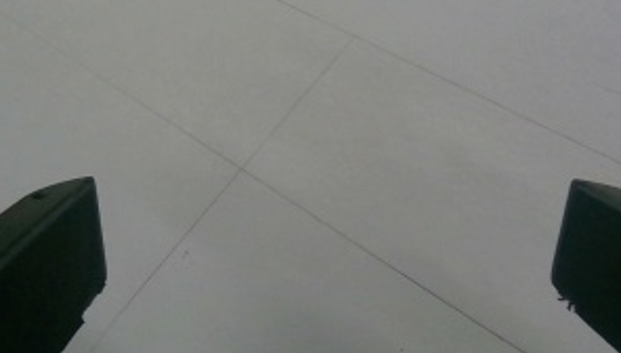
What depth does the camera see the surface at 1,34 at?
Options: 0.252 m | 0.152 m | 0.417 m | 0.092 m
0.252 m
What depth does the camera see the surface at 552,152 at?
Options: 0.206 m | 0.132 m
0.206 m
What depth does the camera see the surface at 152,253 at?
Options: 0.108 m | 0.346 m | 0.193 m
0.193 m
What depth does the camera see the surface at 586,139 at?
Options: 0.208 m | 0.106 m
0.208 m
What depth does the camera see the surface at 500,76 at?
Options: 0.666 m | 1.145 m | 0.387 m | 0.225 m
0.225 m
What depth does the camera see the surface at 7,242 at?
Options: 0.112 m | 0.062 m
0.062 m
